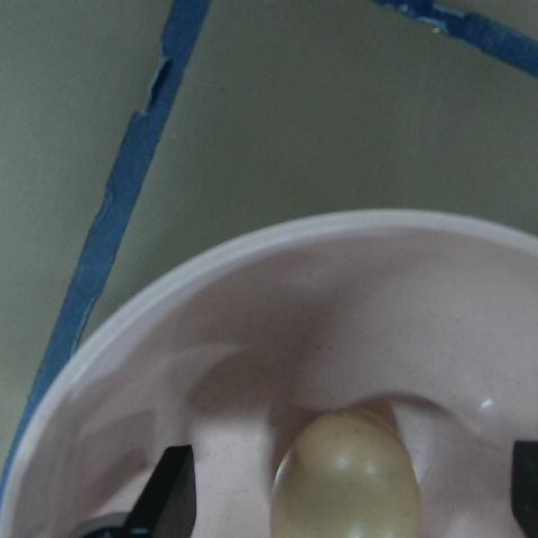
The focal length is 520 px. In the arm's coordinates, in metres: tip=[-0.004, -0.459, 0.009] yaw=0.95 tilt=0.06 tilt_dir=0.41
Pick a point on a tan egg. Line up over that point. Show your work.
Tan egg: pixel (344, 478)
Spot straight below the gripper: (349, 456)
Offset right in the image ~ -0.003 m
Offset up in the image ~ 0.005 m (measured parallel to the ground, though from here the point appears below the landing spot)
Image right, in the arm's axes = (cos(yaw), sin(yaw)) = (cos(0.95), sin(0.95)) = (0.582, 0.813)
Image up, in the arm's axes = (-sin(yaw), cos(yaw)) = (-0.813, 0.582)
Move = offset right * image right + offset up * image up = -0.003 * (0.582, 0.813) + 0.005 * (-0.813, 0.582) = (-0.006, 0.000) m
Goal = tip + move = (-0.004, -0.459) + (-0.006, 0.000) = (-0.010, -0.459) m
Length of the move = sqrt((-0.006)**2 + 0.000**2) = 0.006 m
Lined up already (within 0.02 m)? 0.006 < 0.02, so yes
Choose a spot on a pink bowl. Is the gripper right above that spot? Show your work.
Pink bowl: pixel (397, 280)
Spot straight below the gripper: (349, 456)
Offset right in the image ~ 0.015 m
Offset up in the image ~ 0.054 m
Image right, in the arm's axes = (cos(yaw), sin(yaw)) = (cos(0.95), sin(0.95)) = (0.582, 0.813)
Image up, in the arm's axes = (-sin(yaw), cos(yaw)) = (-0.813, 0.582)
Move = offset right * image right + offset up * image up = 0.015 * (0.582, 0.813) + 0.054 * (-0.813, 0.582) = (-0.035, 0.044) m
Goal = tip + move = (-0.004, -0.459) + (-0.035, 0.044) = (-0.039, -0.415) m
Length of the move = sqrt((-0.035)**2 + 0.044**2) = 0.056 m
Lined up (within 0.02 m)? 0.056 >= 0.02, so no
